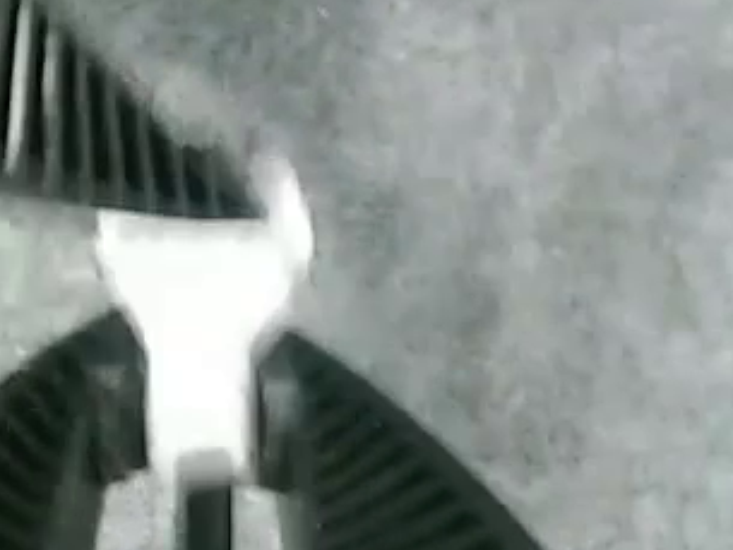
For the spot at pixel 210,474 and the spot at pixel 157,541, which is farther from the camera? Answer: spot at pixel 157,541
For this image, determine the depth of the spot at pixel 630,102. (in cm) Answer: 22.8
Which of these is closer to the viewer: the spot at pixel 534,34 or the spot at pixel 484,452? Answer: spot at pixel 534,34
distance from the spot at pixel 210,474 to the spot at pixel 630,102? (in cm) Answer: 14.1
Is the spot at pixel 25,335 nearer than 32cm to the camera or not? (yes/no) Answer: yes
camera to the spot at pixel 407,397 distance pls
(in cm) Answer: 24.4
